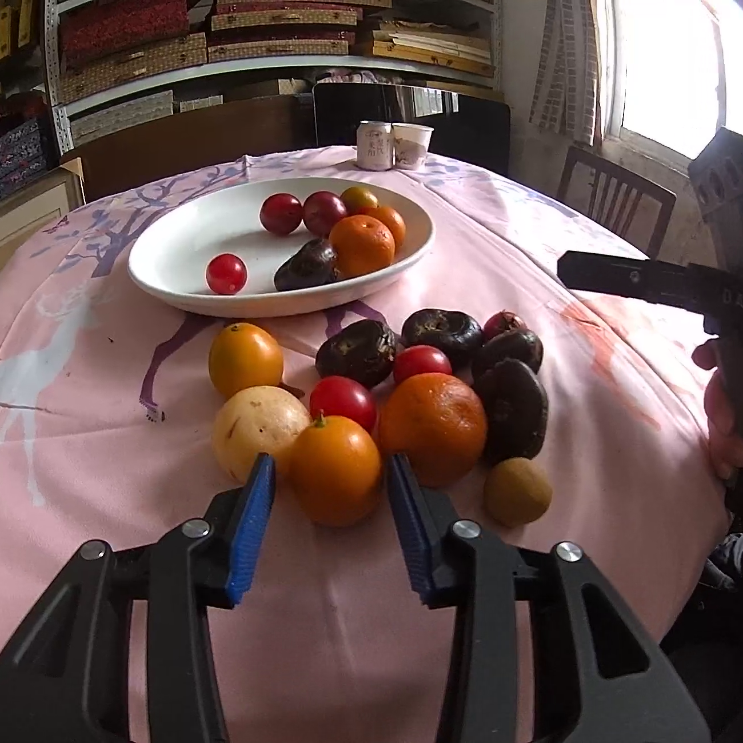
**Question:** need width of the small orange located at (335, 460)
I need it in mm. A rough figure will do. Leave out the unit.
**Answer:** 32

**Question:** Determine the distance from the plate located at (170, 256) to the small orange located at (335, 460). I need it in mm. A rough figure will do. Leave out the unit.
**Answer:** 256

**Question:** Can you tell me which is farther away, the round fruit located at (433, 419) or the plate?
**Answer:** plate

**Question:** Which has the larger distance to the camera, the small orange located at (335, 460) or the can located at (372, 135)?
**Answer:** can

